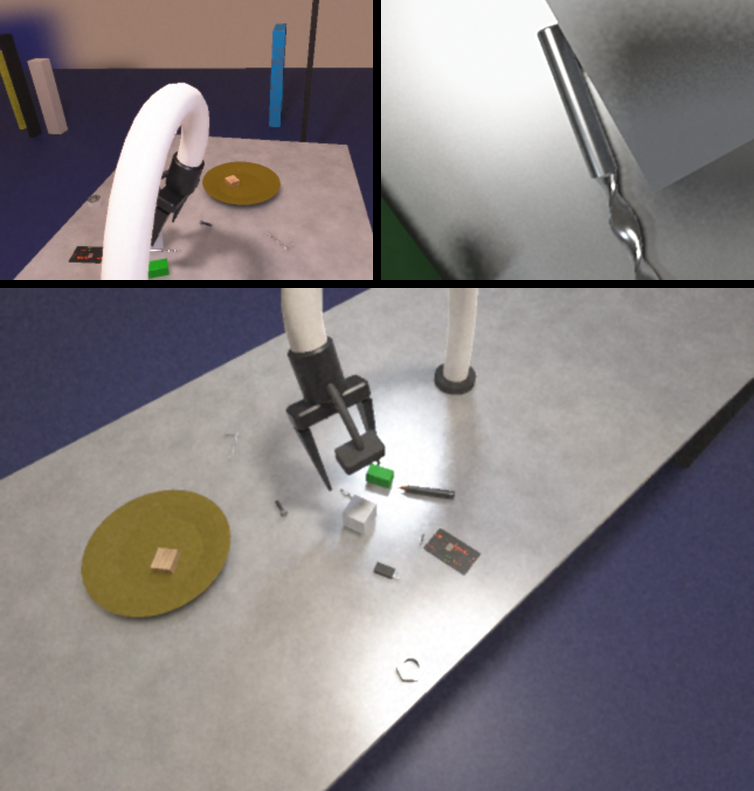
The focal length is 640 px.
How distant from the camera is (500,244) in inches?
6.26

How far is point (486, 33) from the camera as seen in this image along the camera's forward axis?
15.3cm

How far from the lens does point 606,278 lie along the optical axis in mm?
157

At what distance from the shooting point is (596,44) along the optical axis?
11.3 centimetres
